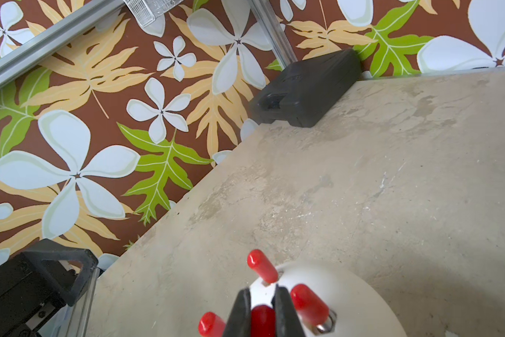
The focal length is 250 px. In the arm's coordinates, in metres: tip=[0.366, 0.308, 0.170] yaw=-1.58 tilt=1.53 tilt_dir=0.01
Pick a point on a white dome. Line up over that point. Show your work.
White dome: pixel (348, 323)
Where the gripper would land: below the picture
Offset right in the picture ≈ 0.019 m
Offset up in the picture ≈ 0.013 m
Picture right, in the arm's axes = (cos(yaw), sin(yaw)) = (cos(-1.58), sin(-1.58)) = (-0.009, -1.000)
Picture up, in the arm's axes = (-sin(yaw), cos(yaw)) = (1.000, -0.009)
Move = offset right × picture right + offset up × picture up = 0.019 × (-0.009, -1.000) + 0.013 × (1.000, -0.009) = (0.013, -0.019) m
Target = tip + move = (0.366, 0.308) + (0.013, -0.019) = (0.379, 0.289) m
Distance to move = √(0.013² + (-0.019)²) = 0.023 m
Lined up before the move (within 0.02 m)? 0.023 ≥ 0.02, so no
